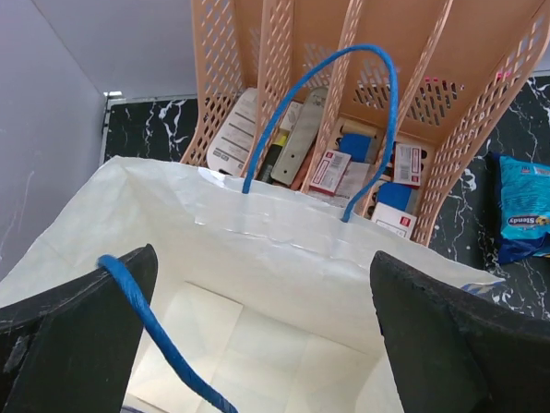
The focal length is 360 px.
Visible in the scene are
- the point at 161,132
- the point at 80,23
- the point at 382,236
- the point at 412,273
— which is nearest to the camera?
the point at 412,273

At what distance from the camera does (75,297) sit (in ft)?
0.289

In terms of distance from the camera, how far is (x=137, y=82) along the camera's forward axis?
611 millimetres

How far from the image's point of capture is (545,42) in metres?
0.313

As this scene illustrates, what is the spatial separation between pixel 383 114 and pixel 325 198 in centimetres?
15.3

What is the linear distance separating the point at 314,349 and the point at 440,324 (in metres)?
0.400

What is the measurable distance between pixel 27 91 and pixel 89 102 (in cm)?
15.7

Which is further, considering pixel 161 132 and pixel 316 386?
pixel 161 132

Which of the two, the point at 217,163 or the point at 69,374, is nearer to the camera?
the point at 69,374

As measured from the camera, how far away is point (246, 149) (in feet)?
1.824

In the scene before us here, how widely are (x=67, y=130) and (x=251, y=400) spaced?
1.501ft

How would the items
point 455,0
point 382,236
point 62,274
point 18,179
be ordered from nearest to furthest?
point 382,236 → point 62,274 → point 455,0 → point 18,179

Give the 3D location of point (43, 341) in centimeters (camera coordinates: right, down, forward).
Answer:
(-4.8, 2.8, 7.3)

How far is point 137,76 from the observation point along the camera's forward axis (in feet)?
1.965

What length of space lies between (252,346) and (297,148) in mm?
282

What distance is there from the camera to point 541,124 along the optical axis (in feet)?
1.902

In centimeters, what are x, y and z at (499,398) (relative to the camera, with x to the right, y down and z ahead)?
(4.1, 3.5, 6.7)

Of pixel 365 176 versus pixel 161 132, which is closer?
pixel 365 176

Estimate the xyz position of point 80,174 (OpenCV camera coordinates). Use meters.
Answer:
(-0.303, -0.051, 0.554)

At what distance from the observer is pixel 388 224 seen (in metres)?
0.480

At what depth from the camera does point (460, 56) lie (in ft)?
1.363

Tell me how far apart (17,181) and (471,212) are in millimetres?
600

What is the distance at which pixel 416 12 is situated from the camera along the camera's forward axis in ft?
1.261
